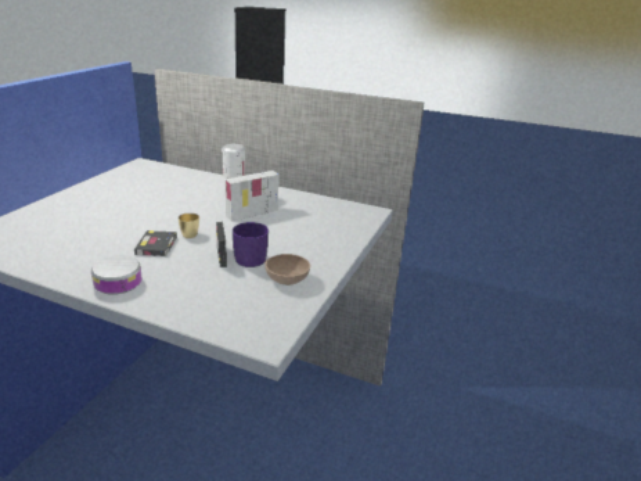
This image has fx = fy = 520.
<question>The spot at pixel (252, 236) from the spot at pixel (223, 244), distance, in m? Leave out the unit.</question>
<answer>0.084</answer>
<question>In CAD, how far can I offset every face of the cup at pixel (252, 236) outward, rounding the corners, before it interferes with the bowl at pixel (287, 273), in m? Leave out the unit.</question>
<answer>0.023</answer>
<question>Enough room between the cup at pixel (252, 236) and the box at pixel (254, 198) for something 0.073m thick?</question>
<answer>yep</answer>
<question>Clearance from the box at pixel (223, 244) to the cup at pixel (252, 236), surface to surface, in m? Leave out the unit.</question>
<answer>0.013</answer>
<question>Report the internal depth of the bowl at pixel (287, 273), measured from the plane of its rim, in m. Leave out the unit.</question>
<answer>0.026</answer>
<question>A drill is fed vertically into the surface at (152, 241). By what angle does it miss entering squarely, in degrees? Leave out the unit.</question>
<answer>0</answer>
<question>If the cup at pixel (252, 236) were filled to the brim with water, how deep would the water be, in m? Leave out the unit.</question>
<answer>0.061</answer>
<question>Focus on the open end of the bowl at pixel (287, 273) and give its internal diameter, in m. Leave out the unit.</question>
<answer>0.077</answer>
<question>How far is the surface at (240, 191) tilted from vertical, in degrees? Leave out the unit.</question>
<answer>0</answer>
